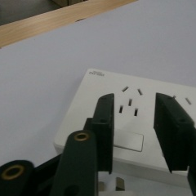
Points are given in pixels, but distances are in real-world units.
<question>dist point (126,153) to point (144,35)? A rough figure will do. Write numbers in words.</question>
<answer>twenty centimetres</answer>
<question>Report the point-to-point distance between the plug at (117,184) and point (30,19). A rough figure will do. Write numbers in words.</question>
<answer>thirty-two centimetres</answer>
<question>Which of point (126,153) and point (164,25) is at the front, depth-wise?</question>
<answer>point (126,153)</answer>
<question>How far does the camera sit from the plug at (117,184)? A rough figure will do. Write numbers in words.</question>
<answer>twelve centimetres</answer>
